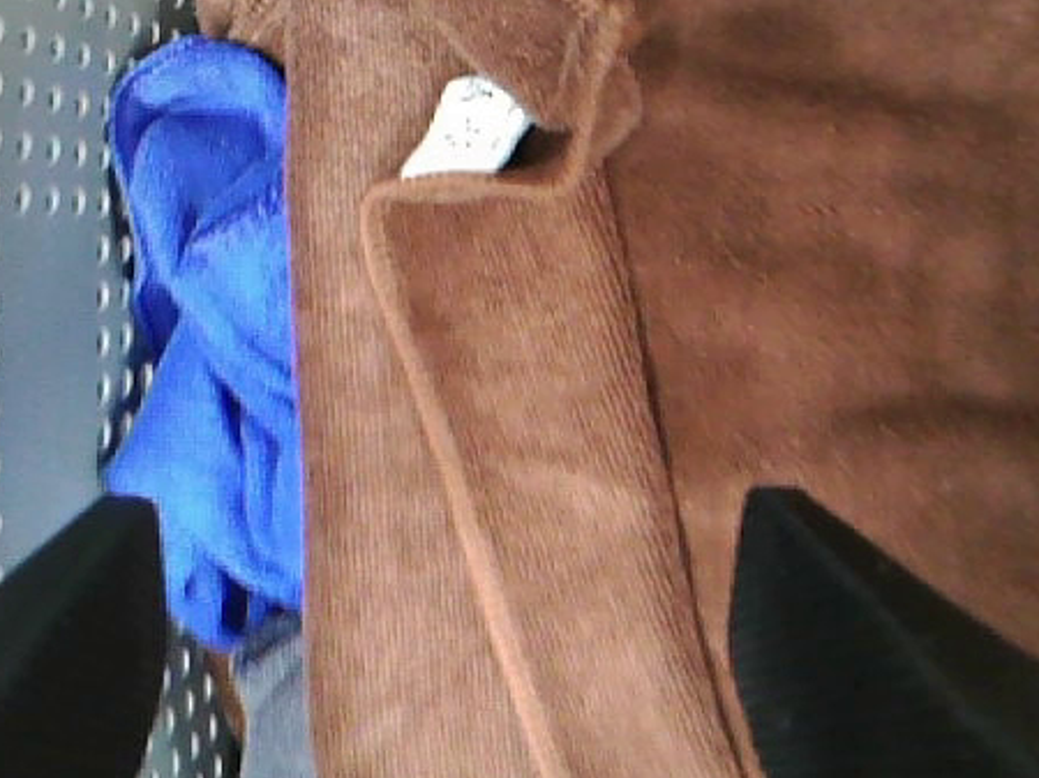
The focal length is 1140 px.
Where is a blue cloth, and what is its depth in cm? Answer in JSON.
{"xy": [206, 372], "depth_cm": 25.2}
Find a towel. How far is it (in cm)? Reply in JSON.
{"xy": [633, 234], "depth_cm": 22.5}
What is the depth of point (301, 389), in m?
0.226
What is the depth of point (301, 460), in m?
0.227
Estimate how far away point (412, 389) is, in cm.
22.2
